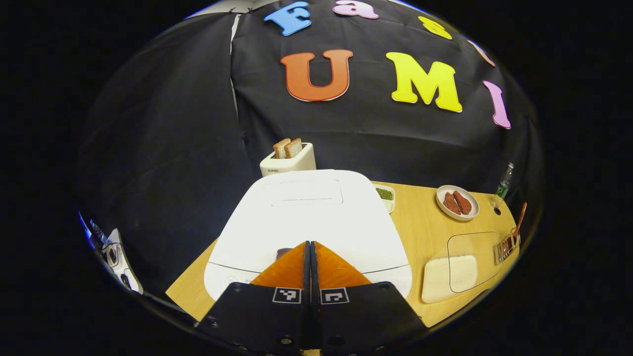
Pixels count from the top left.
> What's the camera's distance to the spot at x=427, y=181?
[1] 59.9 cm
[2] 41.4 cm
[1] 59.9 cm
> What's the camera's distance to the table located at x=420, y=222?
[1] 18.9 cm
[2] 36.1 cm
[2] 36.1 cm
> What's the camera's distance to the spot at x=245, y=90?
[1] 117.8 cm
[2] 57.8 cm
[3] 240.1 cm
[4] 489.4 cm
[2] 57.8 cm
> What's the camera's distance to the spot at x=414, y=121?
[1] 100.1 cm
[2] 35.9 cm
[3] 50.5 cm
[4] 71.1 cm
[3] 50.5 cm
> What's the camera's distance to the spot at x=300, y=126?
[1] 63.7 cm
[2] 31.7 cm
[1] 63.7 cm
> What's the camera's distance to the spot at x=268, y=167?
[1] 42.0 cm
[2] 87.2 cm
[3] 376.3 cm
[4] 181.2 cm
[1] 42.0 cm
